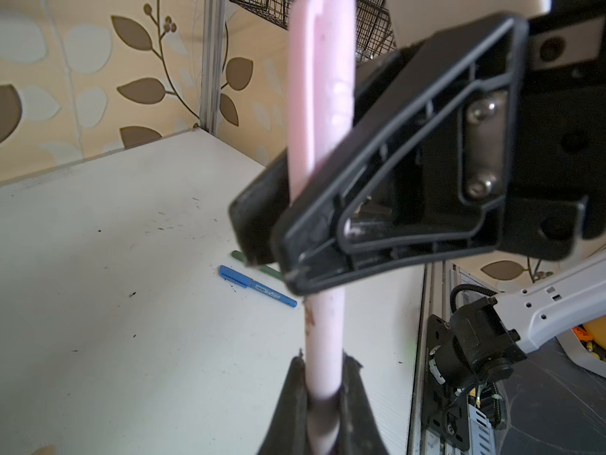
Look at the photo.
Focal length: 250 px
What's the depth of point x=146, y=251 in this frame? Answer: I'd say 43 centimeters.
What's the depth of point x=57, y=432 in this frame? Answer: I'd say 26 centimeters.
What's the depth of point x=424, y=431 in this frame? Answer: I'd say 35 centimeters.
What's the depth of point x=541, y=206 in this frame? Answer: I'd say 7 centimeters.
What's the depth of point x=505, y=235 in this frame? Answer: I'd say 8 centimeters.
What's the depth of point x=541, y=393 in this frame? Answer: I'd say 44 centimeters.
